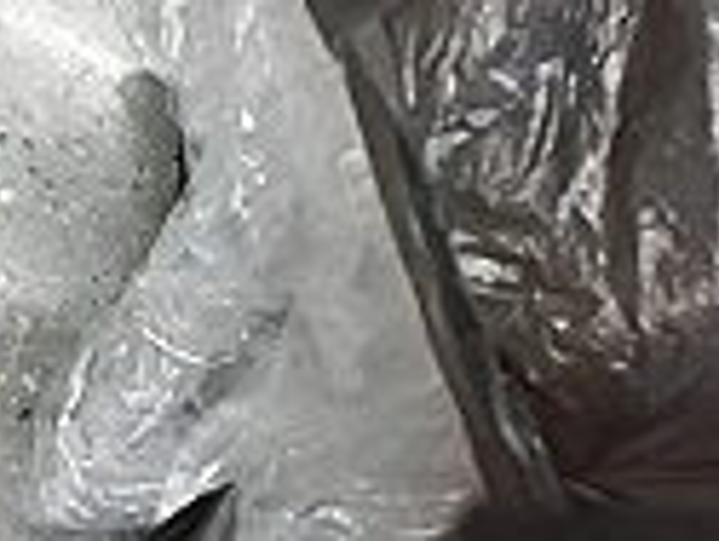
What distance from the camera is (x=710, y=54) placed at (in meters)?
0.13

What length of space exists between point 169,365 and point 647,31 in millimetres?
160

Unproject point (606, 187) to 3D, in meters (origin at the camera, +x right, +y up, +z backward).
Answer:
(0.057, 0.019, -0.127)

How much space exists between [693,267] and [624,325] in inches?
0.75

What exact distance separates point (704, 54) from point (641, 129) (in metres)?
0.02

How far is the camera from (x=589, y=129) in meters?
0.13

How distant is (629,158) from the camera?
0.424 feet

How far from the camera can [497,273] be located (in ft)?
0.42

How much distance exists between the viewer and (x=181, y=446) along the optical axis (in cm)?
17.1

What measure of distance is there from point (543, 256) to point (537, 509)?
0.179ft

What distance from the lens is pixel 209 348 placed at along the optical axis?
0.545 ft

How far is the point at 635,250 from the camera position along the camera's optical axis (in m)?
0.12

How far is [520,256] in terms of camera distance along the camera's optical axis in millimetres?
127

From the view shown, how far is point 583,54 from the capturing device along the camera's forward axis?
0.13 meters

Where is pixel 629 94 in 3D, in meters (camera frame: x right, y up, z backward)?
(0.065, 0.043, -0.134)

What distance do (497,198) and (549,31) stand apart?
1.59 inches

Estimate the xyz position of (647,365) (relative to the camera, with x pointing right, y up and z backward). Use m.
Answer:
(0.064, -0.021, -0.123)

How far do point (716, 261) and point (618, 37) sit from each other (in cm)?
5.6
